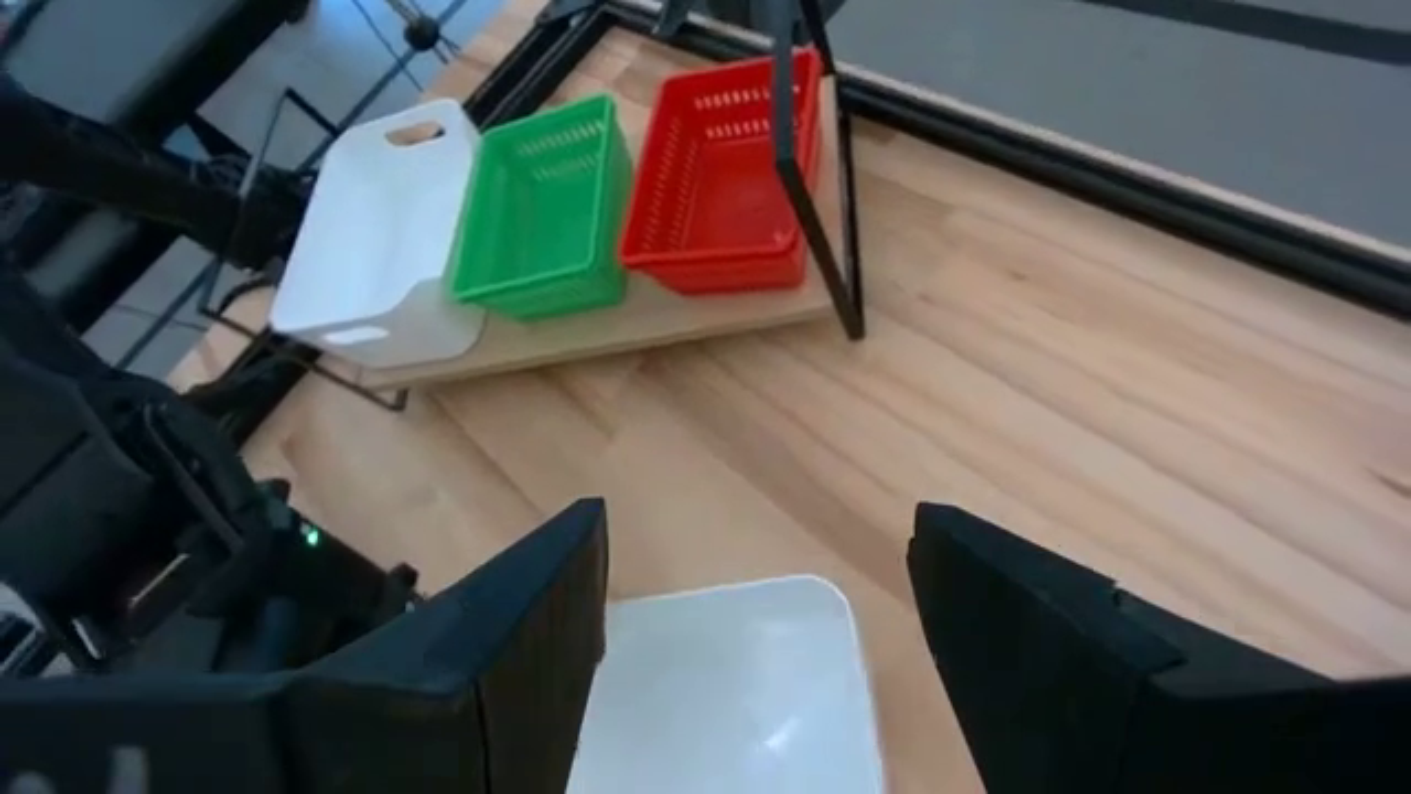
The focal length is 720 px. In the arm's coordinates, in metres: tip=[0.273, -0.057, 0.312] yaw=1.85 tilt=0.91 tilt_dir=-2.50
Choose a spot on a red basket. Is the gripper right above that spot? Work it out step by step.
Red basket: pixel (684, 230)
Where the gripper would land: (969, 696)
Gap right in the image: about -0.138 m
Gap up in the image: about 0.305 m
Image right, in the arm's axes = (cos(yaw), sin(yaw)) = (cos(1.85), sin(1.85)) = (-0.276, 0.961)
Image up, in the arm's axes = (-sin(yaw), cos(yaw)) = (-0.961, -0.276)
Move = gap right * image right + gap up * image up = -0.138 * (-0.276, 0.961) + 0.305 * (-0.961, -0.276) = (-0.255, -0.217) m
Goal = tip + move = (0.273, -0.057) + (-0.255, -0.217) = (0.018, -0.274) m
Distance to move = sqrt((-0.255)^2 + (-0.217)^2) = 0.335 m
Lined up (within 0.02 m)? 0.335 >= 0.02, so no
